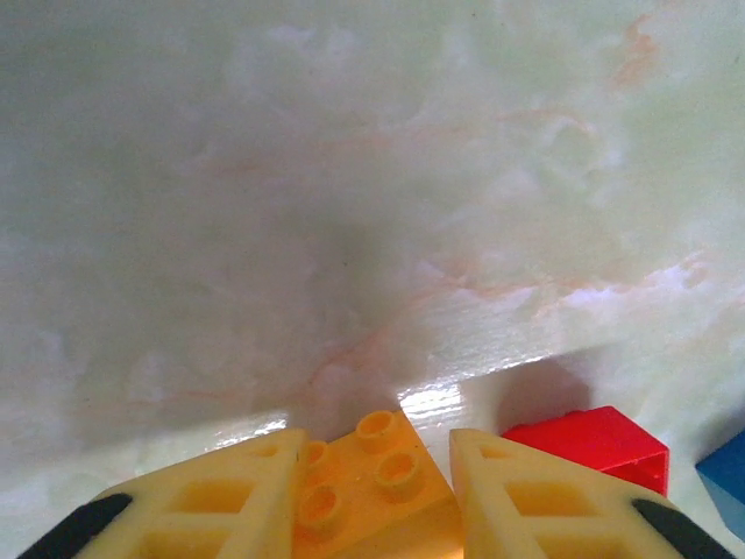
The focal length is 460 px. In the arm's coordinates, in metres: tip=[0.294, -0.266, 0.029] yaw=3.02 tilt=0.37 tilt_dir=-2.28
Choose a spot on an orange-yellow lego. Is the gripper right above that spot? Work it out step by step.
Orange-yellow lego: at (373, 495)
Going straight down, the gripper lands at: (377, 422)
Offset right in the image ≈ -0.003 m
Offset up in the image ≈ -0.007 m
Image right, in the arm's axes = (cos(yaw), sin(yaw)) = (cos(3.02), sin(3.02)) = (-0.993, 0.121)
Image up, in the arm's axes = (-sin(yaw), cos(yaw)) = (-0.121, -0.993)
Move = offset right × image right + offset up × image up = -0.003 × (-0.993, 0.121) + (-0.007) × (-0.121, -0.993) = (0.004, 0.007) m
Target = tip + move = (0.294, -0.266) + (0.004, 0.007) = (0.298, -0.259) m
Length of the move = √(0.004² + 0.007²) = 0.008 m
Lined up (within 0.02 m)? 0.008 < 0.02, so yes
